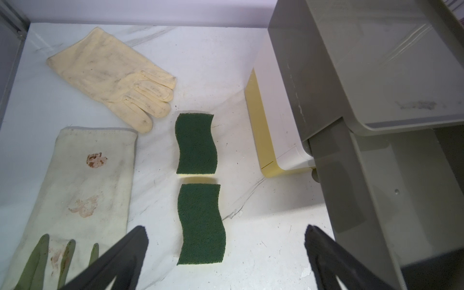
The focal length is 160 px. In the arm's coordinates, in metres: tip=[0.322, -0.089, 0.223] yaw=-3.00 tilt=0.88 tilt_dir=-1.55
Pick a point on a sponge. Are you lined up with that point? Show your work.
Sponge: at (203, 232)
Where the gripper would land if lowered straight down: (212, 223)
Error right in the image ≈ -0.013 m
Error up in the image ≈ -0.012 m
Image right, in the arm's axes = (cos(yaw), sin(yaw)) = (cos(-3.00), sin(-3.00)) = (-0.990, -0.141)
Image up, in the arm's axes = (-sin(yaw), cos(yaw)) = (0.141, -0.990)
Move = error right × image right + error up × image up = -0.013 × (-0.990, -0.141) + (-0.012) × (0.141, -0.990) = (0.011, 0.014) m
New position = tip + move = (0.322, -0.089) + (0.011, 0.014) = (0.333, -0.075) m
Length of the move = √(0.011² + 0.014²) = 0.018 m
Lined up (within 0.02 m)? 0.018 < 0.02, so yes
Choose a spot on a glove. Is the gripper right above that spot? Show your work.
Glove: at (99, 64)
Where the gripper would land if lowered straight down: (212, 223)
Error right in the image ≈ -0.249 m
Error up in the image ≈ 0.288 m
Image right, in the arm's axes = (cos(yaw), sin(yaw)) = (cos(-3.00), sin(-3.00)) = (-0.990, -0.141)
Image up, in the arm's axes = (-sin(yaw), cos(yaw)) = (0.141, -0.990)
Move = error right × image right + error up × image up = -0.249 × (-0.990, -0.141) + 0.288 × (0.141, -0.990) = (0.287, -0.250) m
New position = tip + move = (0.322, -0.089) + (0.287, -0.250) = (0.609, -0.339) m
Length of the move = √(0.287² + (-0.250)²) = 0.381 m
Lined up (within 0.02 m)? 0.381 ≥ 0.02, so no
